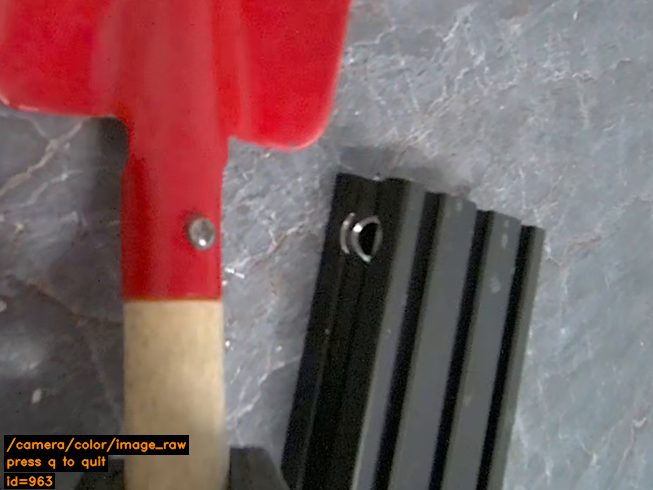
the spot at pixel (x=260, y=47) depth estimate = 10.5 cm
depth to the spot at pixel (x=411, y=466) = 13.8 cm
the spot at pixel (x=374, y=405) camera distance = 12.7 cm
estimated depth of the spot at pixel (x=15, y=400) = 8.7 cm
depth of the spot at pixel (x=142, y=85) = 8.4 cm
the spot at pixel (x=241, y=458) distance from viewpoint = 9.3 cm
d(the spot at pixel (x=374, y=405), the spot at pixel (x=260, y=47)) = 7.4 cm
